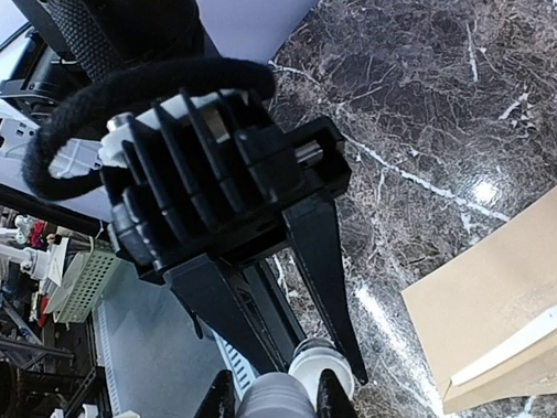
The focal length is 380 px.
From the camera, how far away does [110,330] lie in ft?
2.44

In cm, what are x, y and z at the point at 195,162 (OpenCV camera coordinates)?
(-1.3, -0.7, 5.8)

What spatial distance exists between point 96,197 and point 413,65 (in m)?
0.62

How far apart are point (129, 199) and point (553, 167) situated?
33.0 cm

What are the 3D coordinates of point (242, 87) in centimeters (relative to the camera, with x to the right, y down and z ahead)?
(-0.7, -2.4, 7.2)

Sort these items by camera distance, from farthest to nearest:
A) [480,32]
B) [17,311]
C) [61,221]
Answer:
[17,311] > [61,221] > [480,32]

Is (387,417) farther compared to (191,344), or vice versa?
(191,344)

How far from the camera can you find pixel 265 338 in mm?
138

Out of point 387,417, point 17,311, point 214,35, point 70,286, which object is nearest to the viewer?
point 387,417

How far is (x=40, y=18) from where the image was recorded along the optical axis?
12.4 centimetres

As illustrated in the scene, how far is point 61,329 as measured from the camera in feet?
10.69

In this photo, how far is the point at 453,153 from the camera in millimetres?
336

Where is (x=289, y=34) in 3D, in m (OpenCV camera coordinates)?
(0.021, -0.316, 0.638)

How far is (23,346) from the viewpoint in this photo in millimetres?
2633

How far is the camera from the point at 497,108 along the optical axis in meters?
0.31

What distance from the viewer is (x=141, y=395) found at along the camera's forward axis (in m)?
0.58

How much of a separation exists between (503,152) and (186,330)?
18.97 inches

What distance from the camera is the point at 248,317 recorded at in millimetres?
136

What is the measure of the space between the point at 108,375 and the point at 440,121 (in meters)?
0.77

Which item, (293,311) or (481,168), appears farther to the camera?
(293,311)

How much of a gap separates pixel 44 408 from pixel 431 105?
9.461 feet

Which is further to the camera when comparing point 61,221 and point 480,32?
point 61,221

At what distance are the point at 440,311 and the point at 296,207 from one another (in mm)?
230
